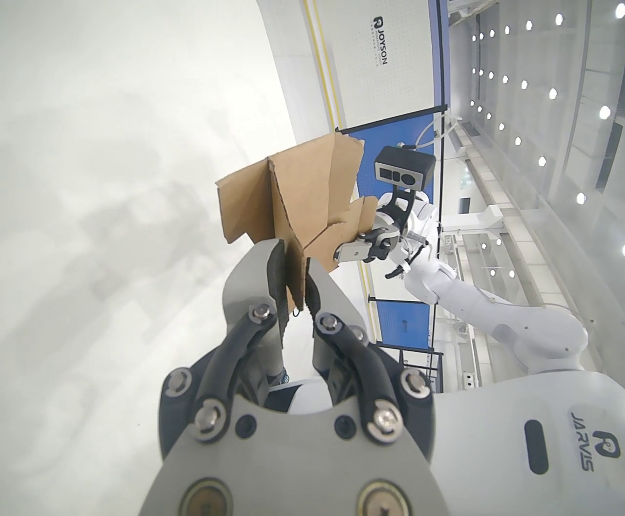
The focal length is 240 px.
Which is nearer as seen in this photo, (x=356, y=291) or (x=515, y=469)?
(x=515, y=469)

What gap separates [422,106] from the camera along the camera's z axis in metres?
2.332

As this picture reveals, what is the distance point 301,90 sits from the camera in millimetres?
1992

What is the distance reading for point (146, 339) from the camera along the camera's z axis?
262mm

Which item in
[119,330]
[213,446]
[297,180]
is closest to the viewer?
[213,446]

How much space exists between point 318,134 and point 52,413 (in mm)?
2582

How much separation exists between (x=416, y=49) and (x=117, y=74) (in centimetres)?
287.8

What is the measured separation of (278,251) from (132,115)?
0.861ft

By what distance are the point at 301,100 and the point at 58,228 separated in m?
2.280

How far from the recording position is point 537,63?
368.0 centimetres

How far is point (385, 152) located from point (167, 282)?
315 mm

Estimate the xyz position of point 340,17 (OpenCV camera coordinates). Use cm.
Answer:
(40.6, -239.3, 213.2)

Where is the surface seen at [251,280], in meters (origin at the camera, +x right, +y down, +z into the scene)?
(-0.021, 0.008, 0.104)

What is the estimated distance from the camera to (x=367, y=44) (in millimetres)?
2174

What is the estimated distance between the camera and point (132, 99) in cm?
24.4

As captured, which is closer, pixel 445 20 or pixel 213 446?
pixel 213 446

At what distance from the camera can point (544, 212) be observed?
4176mm

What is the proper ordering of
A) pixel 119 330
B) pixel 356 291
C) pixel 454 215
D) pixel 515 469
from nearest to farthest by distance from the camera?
pixel 119 330 → pixel 515 469 → pixel 356 291 → pixel 454 215

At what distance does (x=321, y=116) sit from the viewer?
2360 mm

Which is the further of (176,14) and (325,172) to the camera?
(176,14)

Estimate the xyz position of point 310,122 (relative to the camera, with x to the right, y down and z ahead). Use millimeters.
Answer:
(109, -1289, 2135)

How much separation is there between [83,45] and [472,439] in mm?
682

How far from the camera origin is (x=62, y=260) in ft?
0.631
